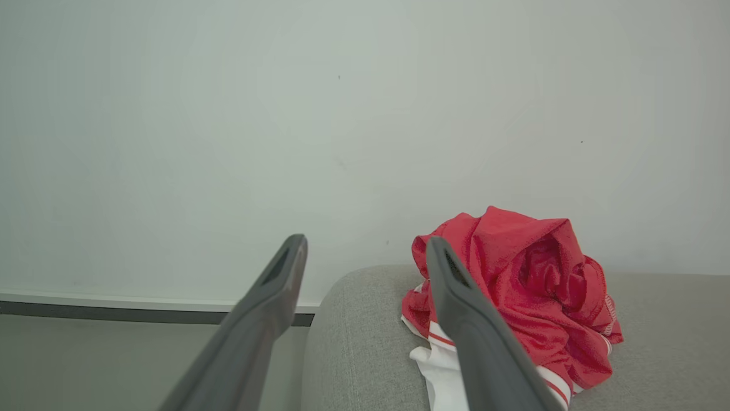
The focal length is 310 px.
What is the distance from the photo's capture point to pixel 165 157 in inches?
23.02

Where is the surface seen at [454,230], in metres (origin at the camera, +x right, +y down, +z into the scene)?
(0.094, 0.026, 0.320)

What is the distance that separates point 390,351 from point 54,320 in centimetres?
82.8

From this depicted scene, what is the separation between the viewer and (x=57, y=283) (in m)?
0.644

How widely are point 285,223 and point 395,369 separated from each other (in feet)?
1.459

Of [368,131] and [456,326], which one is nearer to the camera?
[456,326]

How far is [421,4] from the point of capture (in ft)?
1.798

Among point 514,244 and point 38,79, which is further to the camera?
point 38,79

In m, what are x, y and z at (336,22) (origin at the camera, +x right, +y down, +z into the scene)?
(-0.049, -0.316, 0.542)

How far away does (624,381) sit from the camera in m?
0.268

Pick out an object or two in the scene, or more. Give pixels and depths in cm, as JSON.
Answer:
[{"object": "clothing", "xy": [533, 288], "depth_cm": 28.1}, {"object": "seat", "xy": [358, 351], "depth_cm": 31.7}]

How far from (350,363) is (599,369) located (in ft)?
0.761

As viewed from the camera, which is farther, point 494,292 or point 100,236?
point 100,236

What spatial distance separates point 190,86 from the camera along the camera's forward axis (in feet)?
1.800

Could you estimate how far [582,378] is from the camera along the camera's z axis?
0.242 metres

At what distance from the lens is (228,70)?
0.547m

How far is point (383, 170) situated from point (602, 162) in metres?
0.521

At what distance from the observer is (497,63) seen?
59.5 centimetres
